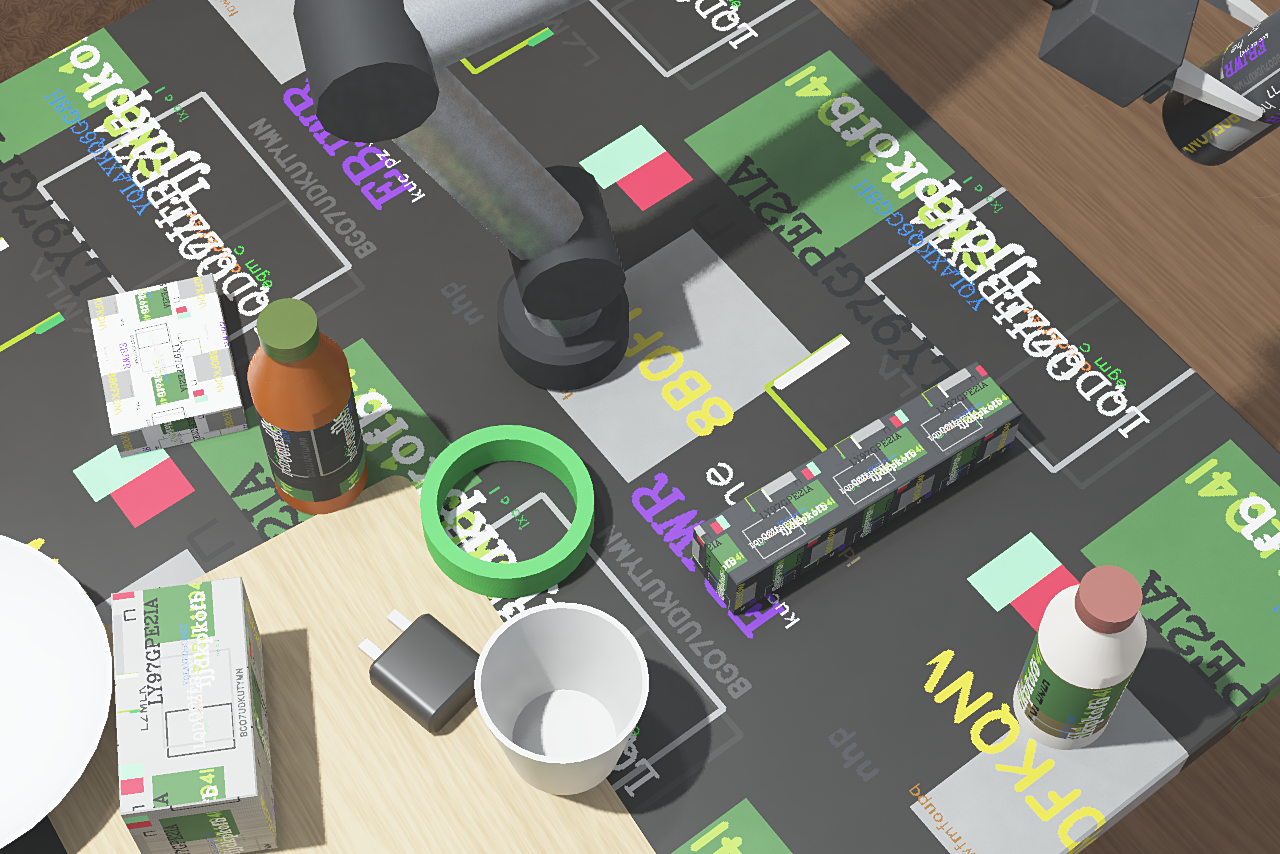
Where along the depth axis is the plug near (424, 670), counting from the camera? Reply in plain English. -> Close to 1.16 m.
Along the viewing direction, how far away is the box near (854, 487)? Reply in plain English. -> Estimated at 1.21 m.
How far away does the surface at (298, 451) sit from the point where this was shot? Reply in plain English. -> Somewhere near 1.17 m.
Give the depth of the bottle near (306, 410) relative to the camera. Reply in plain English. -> The camera is 1.14 m from the bottle near (306, 410).
